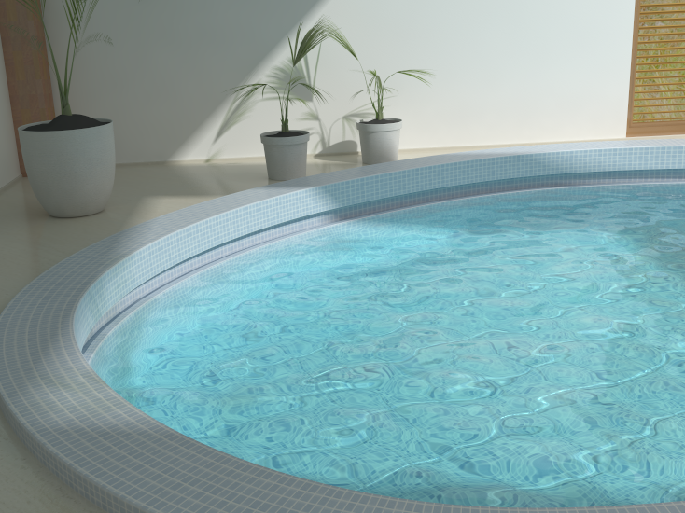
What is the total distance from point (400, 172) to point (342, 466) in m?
3.92

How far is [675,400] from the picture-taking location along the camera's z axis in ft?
11.6

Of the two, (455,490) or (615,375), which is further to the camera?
(615,375)

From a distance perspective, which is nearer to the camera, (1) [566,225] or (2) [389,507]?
(2) [389,507]

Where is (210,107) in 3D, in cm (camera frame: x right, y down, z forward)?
(-123, -139, 767)

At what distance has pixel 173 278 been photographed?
5297 millimetres

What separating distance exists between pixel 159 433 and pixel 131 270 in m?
2.13

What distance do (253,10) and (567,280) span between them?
4.02 meters

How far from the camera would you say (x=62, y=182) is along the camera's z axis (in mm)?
5669

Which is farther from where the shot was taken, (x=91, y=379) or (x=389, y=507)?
(x=91, y=379)

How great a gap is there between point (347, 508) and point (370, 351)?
186 cm

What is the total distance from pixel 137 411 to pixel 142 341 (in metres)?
1.51

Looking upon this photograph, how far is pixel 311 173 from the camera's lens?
7.08m

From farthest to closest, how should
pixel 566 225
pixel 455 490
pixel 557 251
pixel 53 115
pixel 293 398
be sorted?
1. pixel 53 115
2. pixel 566 225
3. pixel 557 251
4. pixel 293 398
5. pixel 455 490

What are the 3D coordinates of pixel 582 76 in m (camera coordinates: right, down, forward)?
(2.26, -1.70, 7.89)

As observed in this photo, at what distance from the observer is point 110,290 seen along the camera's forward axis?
4421 mm

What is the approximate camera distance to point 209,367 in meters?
3.97

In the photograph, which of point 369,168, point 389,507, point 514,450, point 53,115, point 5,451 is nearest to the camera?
point 389,507

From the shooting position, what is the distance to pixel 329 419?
345 cm

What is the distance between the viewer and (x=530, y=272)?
519 centimetres

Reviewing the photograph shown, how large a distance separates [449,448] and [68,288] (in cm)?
209

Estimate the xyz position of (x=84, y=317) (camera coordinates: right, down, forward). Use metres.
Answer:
(-1.26, 0.30, 4.00)

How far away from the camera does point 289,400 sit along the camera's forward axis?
11.9 ft
